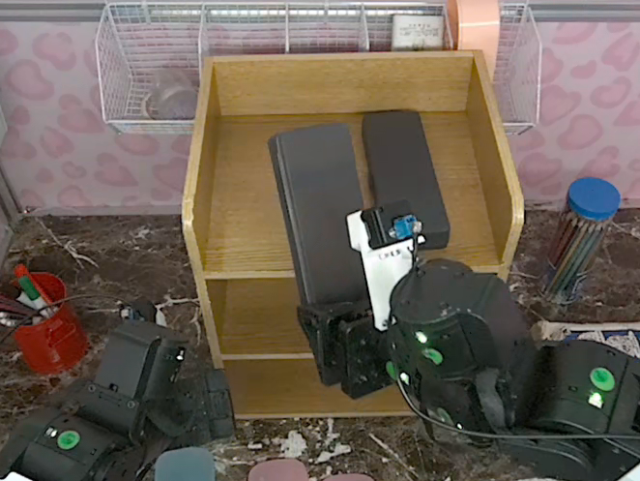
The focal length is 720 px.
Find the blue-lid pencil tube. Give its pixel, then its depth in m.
(594, 202), 0.964 m
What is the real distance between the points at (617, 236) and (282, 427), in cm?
64.4
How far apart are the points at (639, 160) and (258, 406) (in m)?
0.756
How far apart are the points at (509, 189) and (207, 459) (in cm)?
52.1
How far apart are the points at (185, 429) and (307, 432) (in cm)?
30.7
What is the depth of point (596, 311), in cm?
110.2
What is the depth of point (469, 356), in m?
0.446
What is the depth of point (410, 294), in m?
0.457
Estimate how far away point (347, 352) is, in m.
0.543
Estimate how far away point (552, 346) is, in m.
0.485
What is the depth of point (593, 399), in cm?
43.5
